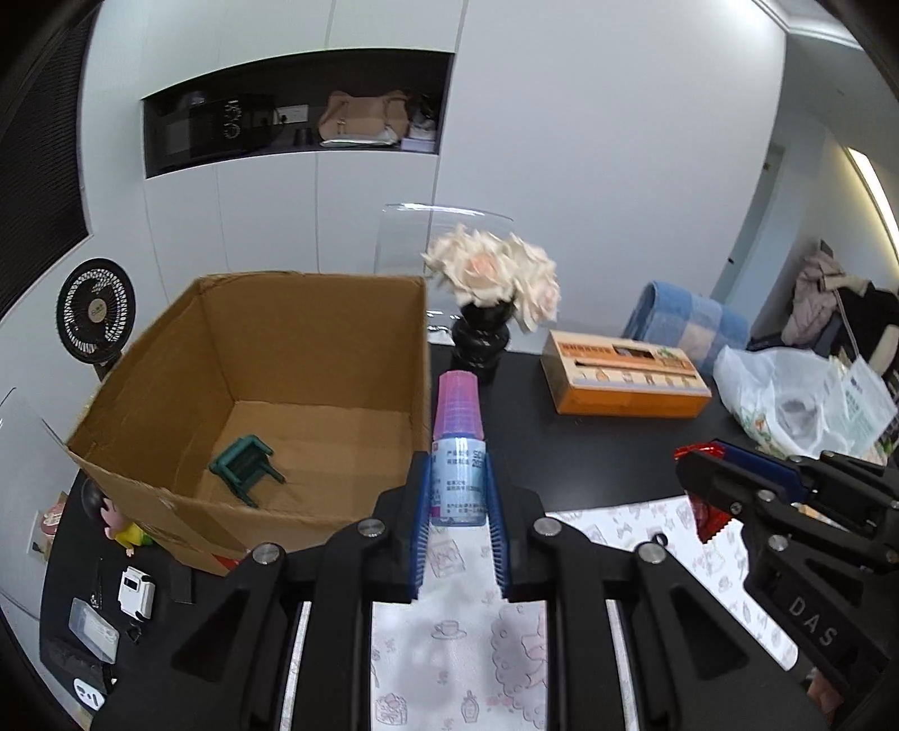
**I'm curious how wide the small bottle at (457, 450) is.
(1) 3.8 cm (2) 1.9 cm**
(2)

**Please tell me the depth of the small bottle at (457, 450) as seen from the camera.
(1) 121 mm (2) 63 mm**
(1)

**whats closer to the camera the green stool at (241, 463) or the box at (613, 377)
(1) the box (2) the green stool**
(2)

